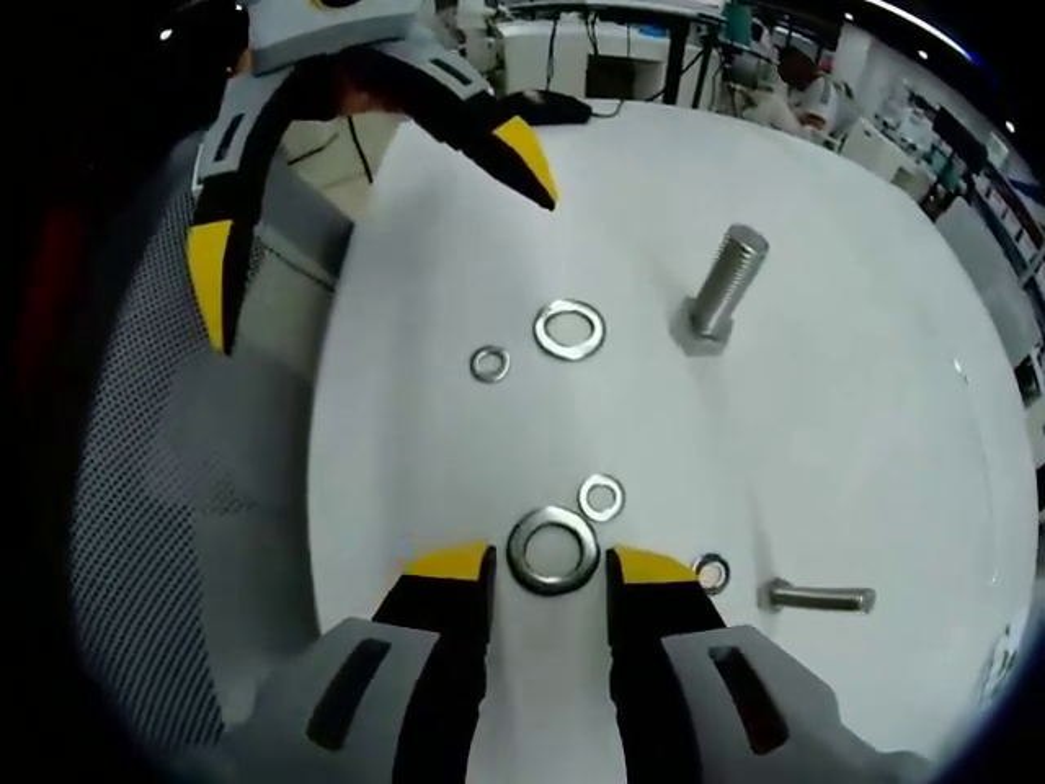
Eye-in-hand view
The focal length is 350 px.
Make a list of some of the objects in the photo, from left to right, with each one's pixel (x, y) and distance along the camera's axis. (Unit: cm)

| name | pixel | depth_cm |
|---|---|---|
| metal washer | [531, 523] | 13.1 |
| metal washer | [591, 345] | 16.3 |
| metal washer | [613, 484] | 13.6 |
| metal bolt | [743, 250] | 10.5 |

